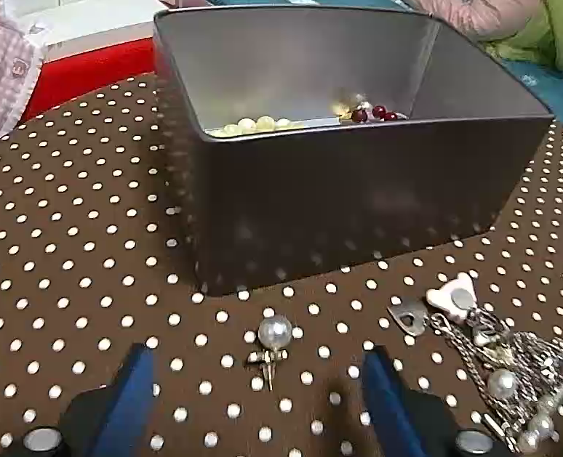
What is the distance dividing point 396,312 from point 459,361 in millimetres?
31

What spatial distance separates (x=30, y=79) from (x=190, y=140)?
39.83 inches

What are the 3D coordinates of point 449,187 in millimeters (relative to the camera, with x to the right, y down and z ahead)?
(63, -15, 158)

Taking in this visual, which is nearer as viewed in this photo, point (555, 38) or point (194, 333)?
point (194, 333)

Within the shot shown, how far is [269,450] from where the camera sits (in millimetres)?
123

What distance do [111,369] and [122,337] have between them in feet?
0.041

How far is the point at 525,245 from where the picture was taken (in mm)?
198

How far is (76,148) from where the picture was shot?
201 mm

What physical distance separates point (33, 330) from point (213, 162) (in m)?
0.090

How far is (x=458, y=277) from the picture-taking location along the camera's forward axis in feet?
0.583

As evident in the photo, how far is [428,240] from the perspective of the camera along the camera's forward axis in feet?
0.599

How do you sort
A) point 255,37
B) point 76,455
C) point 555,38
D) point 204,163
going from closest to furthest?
point 76,455, point 204,163, point 255,37, point 555,38

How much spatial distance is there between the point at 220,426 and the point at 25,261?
9.9cm

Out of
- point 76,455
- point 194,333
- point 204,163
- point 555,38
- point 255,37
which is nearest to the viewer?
point 76,455

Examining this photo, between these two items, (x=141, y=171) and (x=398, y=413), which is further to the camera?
(x=141, y=171)

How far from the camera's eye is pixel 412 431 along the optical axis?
83 mm

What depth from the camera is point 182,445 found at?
12.0 centimetres

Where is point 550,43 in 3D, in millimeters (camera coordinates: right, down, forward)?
(788, -539, 1049)

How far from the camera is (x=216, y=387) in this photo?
0.440 feet

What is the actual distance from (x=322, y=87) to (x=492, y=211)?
103 millimetres

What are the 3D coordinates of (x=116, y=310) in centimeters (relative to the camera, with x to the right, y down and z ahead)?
(-5.7, 2.9, 14.7)

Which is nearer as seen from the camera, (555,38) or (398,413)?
(398,413)

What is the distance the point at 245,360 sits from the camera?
0.465 ft
